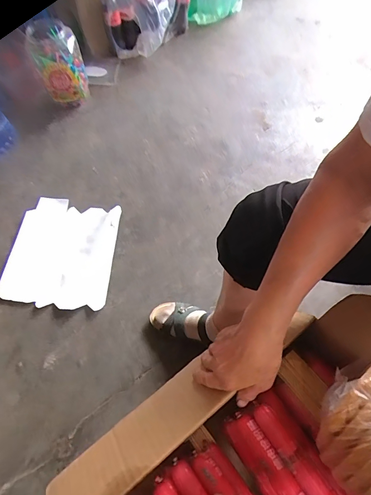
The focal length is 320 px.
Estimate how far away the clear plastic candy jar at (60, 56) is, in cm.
101.2
